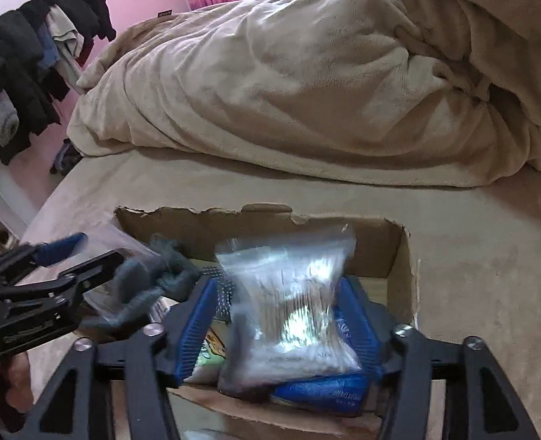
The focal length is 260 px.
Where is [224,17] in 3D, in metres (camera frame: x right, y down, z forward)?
(-0.095, -0.397, 0.385)

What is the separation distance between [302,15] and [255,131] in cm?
14.3

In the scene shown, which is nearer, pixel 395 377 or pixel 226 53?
pixel 395 377

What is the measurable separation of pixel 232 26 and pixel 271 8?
6.2cm

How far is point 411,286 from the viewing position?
4.69 inches

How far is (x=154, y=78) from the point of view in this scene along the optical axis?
0.330 meters

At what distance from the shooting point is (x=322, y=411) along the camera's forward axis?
4.99 inches

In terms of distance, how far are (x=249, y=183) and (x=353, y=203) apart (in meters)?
0.125

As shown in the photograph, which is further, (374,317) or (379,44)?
(379,44)

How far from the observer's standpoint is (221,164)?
34.4 centimetres

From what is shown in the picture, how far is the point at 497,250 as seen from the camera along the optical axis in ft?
0.560

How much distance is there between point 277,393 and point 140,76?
472 mm

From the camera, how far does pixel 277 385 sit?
0.434 ft

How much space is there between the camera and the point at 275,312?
0.142 m

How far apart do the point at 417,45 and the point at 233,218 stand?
0.252 meters

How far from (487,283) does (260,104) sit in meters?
0.281

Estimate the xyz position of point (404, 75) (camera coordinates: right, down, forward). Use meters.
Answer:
(0.123, -0.132, 0.186)

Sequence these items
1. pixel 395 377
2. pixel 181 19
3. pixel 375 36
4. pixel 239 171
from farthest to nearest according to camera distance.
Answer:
pixel 181 19 → pixel 239 171 → pixel 375 36 → pixel 395 377

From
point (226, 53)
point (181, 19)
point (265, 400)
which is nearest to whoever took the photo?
point (265, 400)

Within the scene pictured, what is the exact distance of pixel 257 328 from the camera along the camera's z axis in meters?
0.140

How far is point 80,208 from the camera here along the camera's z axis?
1.280ft

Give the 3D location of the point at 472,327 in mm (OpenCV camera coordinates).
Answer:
(157, 86, 142)
